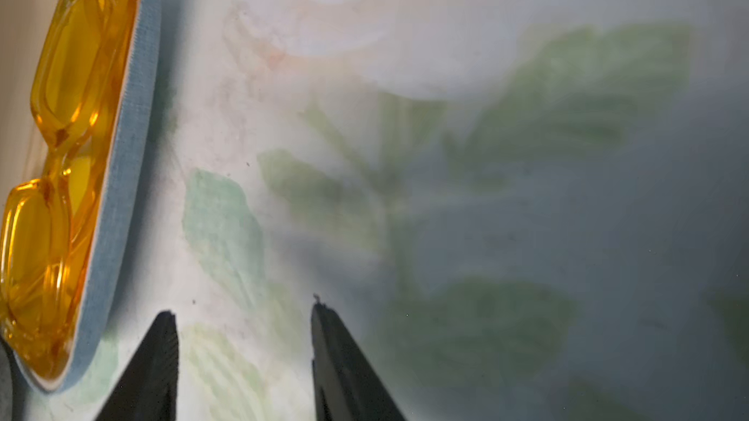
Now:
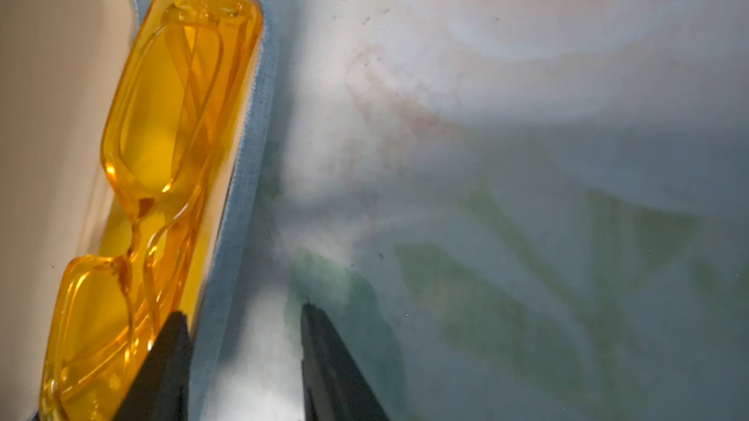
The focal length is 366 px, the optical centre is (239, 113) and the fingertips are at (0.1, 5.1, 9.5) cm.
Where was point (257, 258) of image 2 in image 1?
[161, 180]
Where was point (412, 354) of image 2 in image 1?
[269, 235]
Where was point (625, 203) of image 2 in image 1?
[403, 99]
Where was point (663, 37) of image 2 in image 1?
out of view
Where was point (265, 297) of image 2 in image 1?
[167, 211]
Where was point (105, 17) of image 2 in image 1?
out of view
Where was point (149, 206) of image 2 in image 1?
[63, 136]
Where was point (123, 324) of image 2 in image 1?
[45, 227]
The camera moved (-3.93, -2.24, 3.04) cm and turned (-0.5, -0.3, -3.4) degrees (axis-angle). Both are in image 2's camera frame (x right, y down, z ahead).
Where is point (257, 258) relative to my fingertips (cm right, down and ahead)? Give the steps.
Match in image 1: (161, 180)
Lens distortion: small
With the camera's turn undone = (161, 180) rotated by (0.5, 0.3, 3.4) degrees = (159, 172)
Disparity in x = 159 - 257 = -98 px
Pixels from centre = 159 - 239 = -80 px
Depth = (focal length * move right - pixels from centre * move ahead) / disparity = (366 * (-3.93) - (-80) * 3.04) / (-98) = (-1438.38 - (-243.2)) / (-98) = -1195.18 / (-98) = 12.2 cm
Right of the camera ≈ 0.6 cm
Down from the camera ≈ 4.5 cm
From the fingertips = (right, down, depth) - fingertips = (0.6, 4.5, 12.2) - (0.1, 5.1, 9.5) = (0.5, -0.6, 2.7) cm
Between the fingers? no
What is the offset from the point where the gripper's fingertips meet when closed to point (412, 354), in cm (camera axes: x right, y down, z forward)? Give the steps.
Match in image 1: (269, 235)
Lens distortion: small
With the camera's turn undone = (269, 235) rotated by (0.5, 0.3, 3.4) degrees = (264, 233)
Disparity in x = 264 - 412 = -148 px
Pixels from centre = 264 - 239 = 25 px
Depth = (focal length * move right - pixels from centre * move ahead) / disparity = (366 * (-3.93) - 25 * 3.04) / (-148) = (-1438.38 - 76) / (-148) = -1514.38 / (-148) = 10.2 cm
Right of the camera ≈ 4.9 cm
Down from the camera ≈ 6.2 cm
From the fingertips = (right, down, depth) - fingertips = (4.9, 6.2, 10.2) - (0.1, 5.1, 9.5) = (4.8, 1.1, 0.7) cm
Between the fingers? maybe
